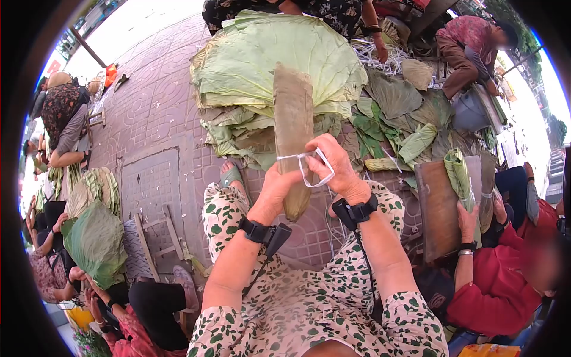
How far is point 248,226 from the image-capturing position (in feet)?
1.02

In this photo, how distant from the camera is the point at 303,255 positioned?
739mm

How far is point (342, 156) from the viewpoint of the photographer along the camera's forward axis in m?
0.32

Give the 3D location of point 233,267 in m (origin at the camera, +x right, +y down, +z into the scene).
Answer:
(-0.120, 0.148, 0.299)

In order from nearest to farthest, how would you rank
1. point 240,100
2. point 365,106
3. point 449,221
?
point 240,100 < point 449,221 < point 365,106

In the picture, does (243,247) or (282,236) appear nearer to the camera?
(243,247)

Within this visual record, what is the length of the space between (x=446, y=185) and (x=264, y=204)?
0.62 metres

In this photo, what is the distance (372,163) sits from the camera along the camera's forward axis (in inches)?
30.79

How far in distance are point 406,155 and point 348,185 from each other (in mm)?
619

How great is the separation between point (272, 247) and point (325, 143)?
0.718 ft

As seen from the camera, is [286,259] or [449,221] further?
[286,259]

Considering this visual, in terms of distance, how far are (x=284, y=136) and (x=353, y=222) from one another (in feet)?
0.73

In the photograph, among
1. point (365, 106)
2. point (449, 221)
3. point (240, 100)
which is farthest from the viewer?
point (365, 106)

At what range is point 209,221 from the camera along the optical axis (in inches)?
12.98

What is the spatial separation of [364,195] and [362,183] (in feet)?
0.09

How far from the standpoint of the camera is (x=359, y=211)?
32.4 centimetres

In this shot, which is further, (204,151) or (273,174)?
(204,151)

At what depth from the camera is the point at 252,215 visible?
1.044 feet

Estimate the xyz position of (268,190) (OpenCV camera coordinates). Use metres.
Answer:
(-0.054, 0.007, 0.324)

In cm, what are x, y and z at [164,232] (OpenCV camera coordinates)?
(-67.5, 22.7, 71.6)

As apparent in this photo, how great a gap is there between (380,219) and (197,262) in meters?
0.79

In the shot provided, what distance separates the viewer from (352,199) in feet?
1.08

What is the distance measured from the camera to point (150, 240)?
2.279 feet
